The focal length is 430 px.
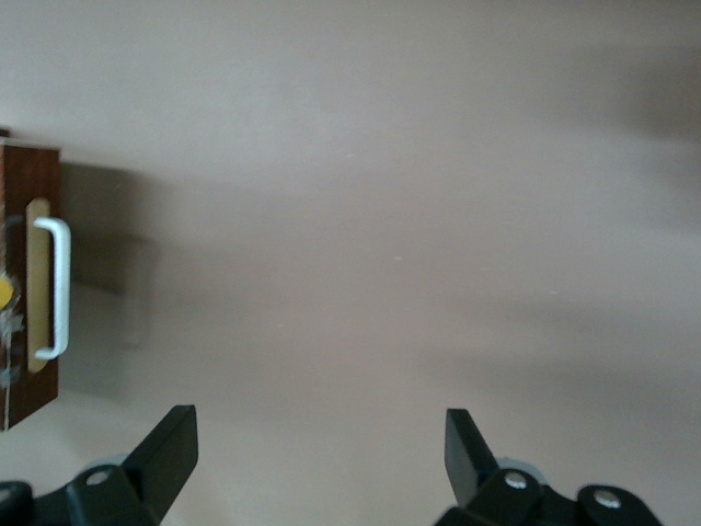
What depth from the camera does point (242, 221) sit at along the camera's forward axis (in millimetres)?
579

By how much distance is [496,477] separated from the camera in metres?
0.108

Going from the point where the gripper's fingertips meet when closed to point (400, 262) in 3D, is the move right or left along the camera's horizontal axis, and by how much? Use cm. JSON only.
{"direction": "right", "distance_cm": 7.2}

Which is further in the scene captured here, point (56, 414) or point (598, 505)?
point (56, 414)

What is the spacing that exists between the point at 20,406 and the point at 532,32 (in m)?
0.738

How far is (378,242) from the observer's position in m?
0.553

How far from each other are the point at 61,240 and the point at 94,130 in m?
0.202

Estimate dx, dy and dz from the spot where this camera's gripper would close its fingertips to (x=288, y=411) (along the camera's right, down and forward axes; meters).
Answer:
(-0.084, 0.155, 0.455)

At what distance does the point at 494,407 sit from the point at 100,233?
611 millimetres

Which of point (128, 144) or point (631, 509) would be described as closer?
point (631, 509)

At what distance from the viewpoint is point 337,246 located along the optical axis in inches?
22.17

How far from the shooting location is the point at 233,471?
653 mm

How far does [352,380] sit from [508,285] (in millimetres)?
248

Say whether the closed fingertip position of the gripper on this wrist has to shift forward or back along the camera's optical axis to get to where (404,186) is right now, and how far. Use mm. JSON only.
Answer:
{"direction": "forward", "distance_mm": 371}

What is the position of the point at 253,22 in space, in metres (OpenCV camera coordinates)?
(-0.126, -0.305, 0.530)

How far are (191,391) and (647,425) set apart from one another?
2.074 ft

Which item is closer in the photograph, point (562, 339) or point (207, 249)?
point (562, 339)

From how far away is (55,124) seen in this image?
1.966 feet

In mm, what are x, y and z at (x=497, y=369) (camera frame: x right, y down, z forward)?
(190, 138, 557)

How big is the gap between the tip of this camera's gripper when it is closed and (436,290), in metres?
0.406

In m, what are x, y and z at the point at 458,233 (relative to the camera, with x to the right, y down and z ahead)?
(0.132, -0.039, 0.534)

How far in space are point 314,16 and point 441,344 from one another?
17.50 inches

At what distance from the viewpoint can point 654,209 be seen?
0.492 metres

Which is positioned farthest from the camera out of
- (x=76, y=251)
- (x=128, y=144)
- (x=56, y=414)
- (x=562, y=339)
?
(x=56, y=414)

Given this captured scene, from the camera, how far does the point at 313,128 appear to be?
0.541 meters

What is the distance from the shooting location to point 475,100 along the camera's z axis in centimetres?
50.3

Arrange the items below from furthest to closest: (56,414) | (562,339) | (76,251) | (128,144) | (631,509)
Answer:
(56,414), (76,251), (128,144), (562,339), (631,509)
